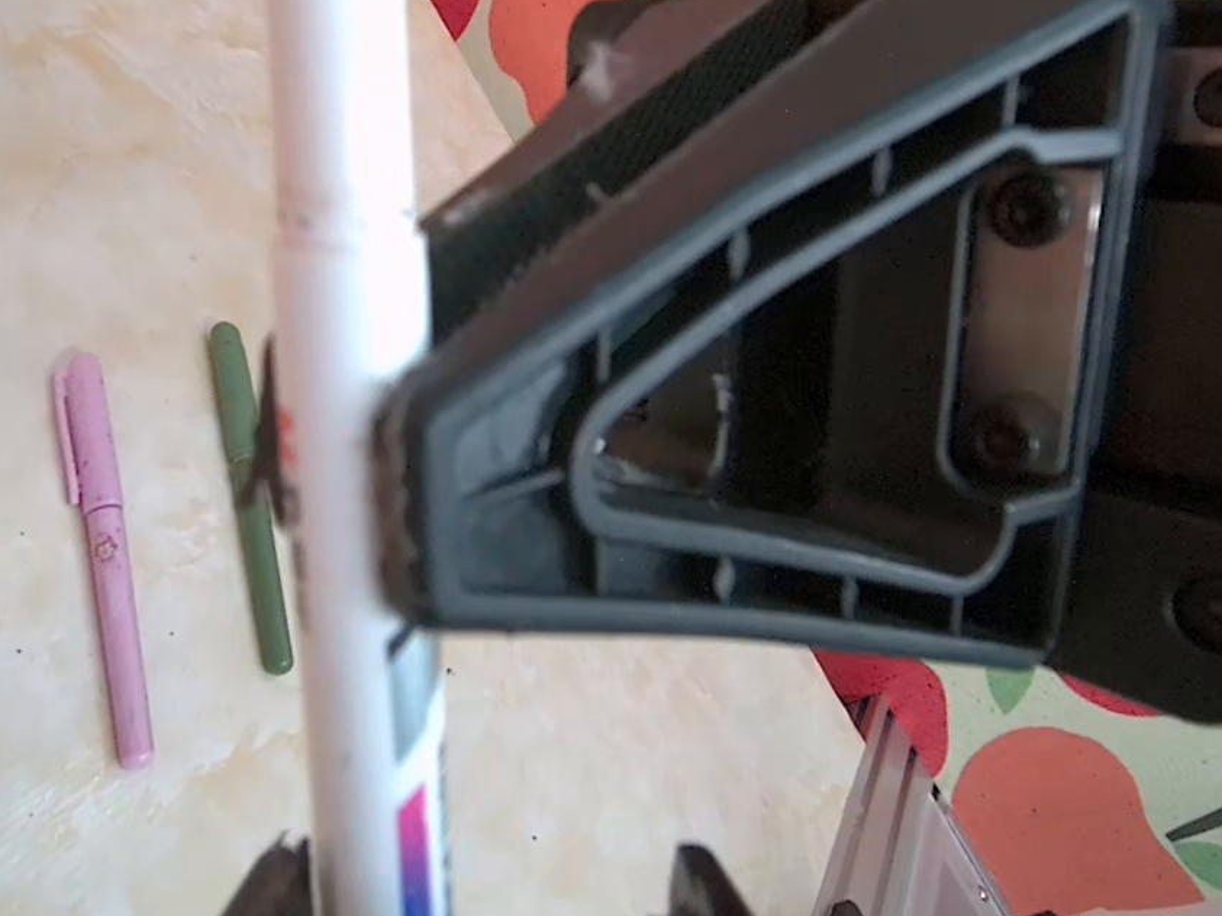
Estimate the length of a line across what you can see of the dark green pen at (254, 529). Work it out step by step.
Real span ≈ 13.8 cm
Edges: (225, 323), (275, 673)
Span in pixels = sqrt((275 - 225)^2 + (673 - 323)^2) = 354 px
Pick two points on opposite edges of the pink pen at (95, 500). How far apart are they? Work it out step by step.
Real span ≈ 13.6 cm
Edges: (72, 355), (138, 767)
Span in pixels = sqrt((138 - 72)^2 + (767 - 355)^2) = 417 px
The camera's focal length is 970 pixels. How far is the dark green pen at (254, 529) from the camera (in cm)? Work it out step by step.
Distance = focal length * real span / span in pixels = 970 * 13.8 / 354 = 37.8 cm
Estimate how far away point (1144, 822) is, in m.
0.670
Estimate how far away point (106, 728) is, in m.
0.310
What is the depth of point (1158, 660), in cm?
9.8
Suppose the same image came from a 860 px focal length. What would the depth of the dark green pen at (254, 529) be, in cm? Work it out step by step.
Distance = focal length * real span / span in pixels = 860 * 13.8 / 354 = 33.5 cm
